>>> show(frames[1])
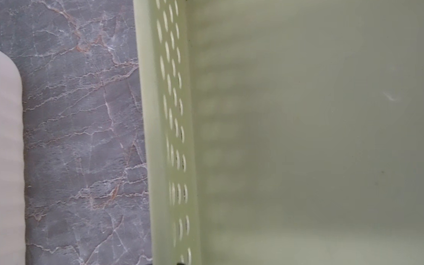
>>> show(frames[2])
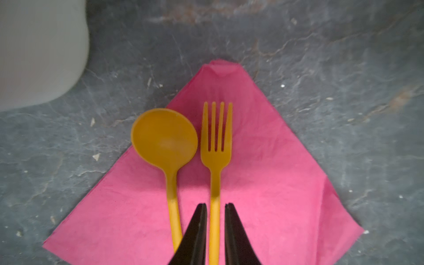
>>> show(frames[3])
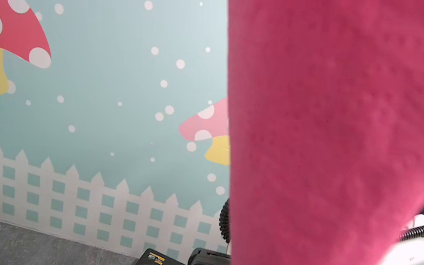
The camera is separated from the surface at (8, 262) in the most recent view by 0.622 m.
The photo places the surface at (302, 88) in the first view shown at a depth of 0.163 m.
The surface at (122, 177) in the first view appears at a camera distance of 0.179 m.
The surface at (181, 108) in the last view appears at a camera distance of 0.621 m.
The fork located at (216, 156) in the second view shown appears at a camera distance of 0.105 m.
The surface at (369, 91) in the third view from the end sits 0.159 m from the camera.
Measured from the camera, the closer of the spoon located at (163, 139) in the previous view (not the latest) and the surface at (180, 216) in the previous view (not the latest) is the spoon located at (163, 139) in the previous view (not the latest).
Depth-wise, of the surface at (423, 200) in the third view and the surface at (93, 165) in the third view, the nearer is the surface at (423, 200) in the third view.
